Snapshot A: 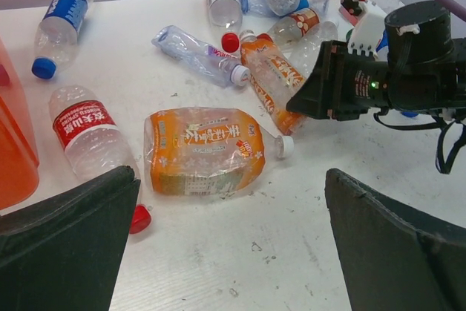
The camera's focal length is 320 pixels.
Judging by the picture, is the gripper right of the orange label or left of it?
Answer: right
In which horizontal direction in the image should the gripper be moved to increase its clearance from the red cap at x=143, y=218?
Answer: right
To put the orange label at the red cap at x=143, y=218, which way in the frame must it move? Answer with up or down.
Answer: down
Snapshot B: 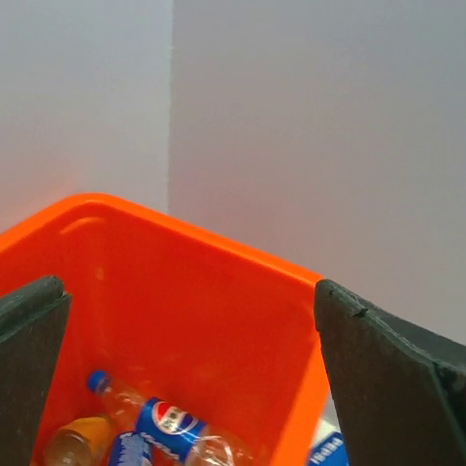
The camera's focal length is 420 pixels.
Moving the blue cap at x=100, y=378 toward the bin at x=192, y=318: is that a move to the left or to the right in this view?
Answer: right
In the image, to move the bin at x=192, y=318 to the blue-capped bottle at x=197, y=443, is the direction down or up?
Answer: down
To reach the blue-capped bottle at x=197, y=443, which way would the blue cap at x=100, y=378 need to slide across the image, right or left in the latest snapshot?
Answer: right
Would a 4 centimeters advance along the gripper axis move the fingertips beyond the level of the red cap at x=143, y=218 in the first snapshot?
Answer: no
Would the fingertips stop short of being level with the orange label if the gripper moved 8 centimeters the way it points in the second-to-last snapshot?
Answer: yes
